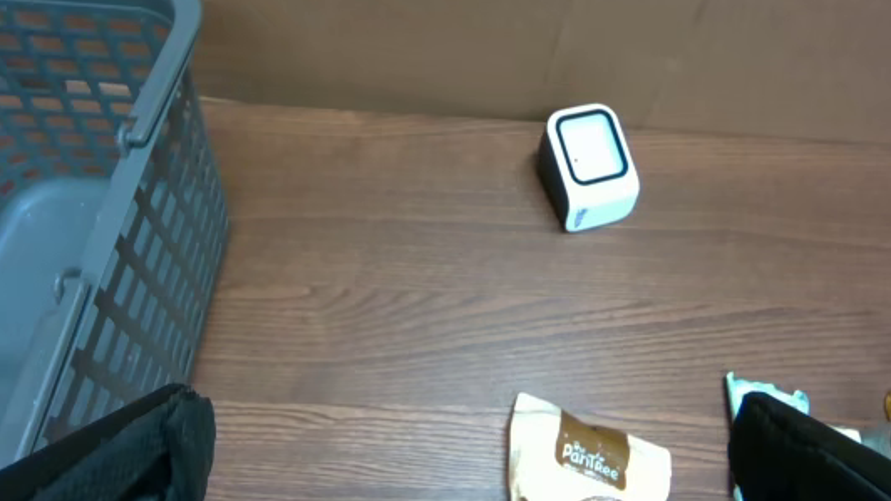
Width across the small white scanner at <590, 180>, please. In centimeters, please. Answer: 10.2 centimeters
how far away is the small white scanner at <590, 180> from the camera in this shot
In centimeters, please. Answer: 60.5 centimeters
